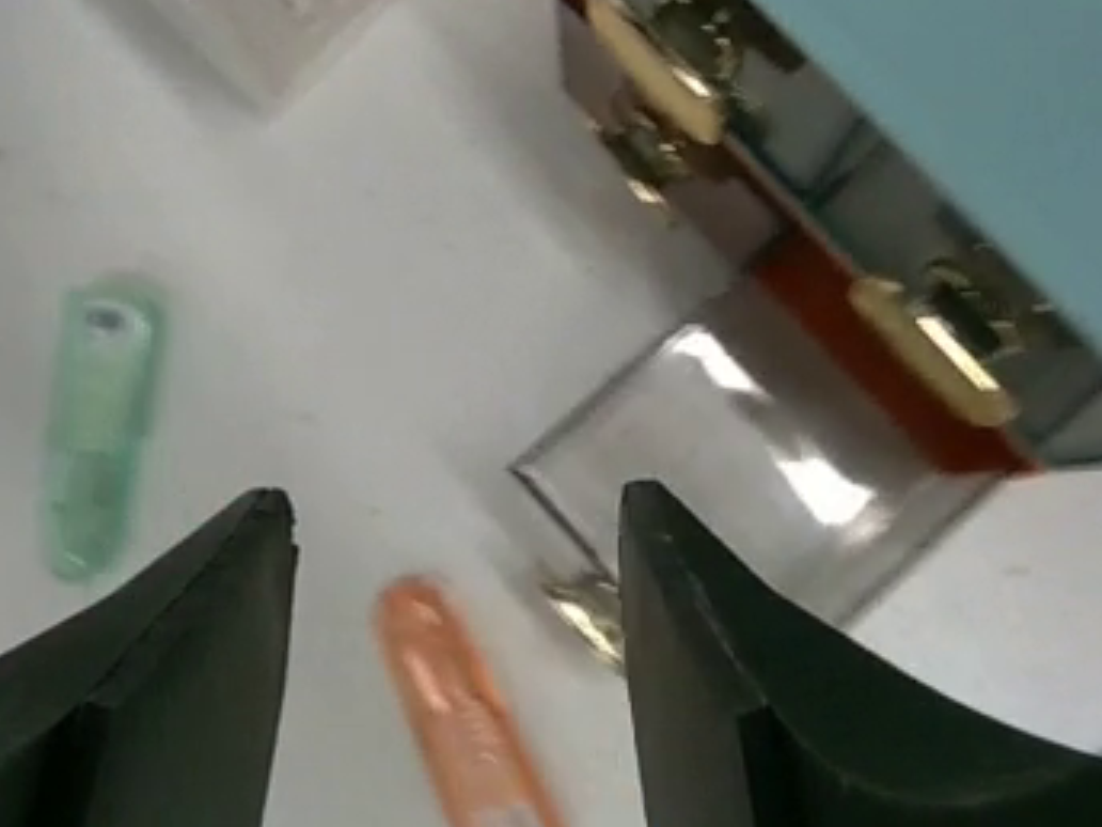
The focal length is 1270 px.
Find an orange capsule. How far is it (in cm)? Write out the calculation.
Pixel: (504, 822)
Opposite edges: (423, 750), (507, 710)
Span in pixels = sqrt((507 - 423)**2 + (750 - 710)**2) = 93 px
Actual span ~ 2.5 cm
Distance from the camera = focal length * actual span / span in pixels = 1270 * 2.5 / 93 = 34.1 cm
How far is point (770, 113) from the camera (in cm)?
26.0
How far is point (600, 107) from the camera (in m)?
0.355
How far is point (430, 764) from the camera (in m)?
0.347
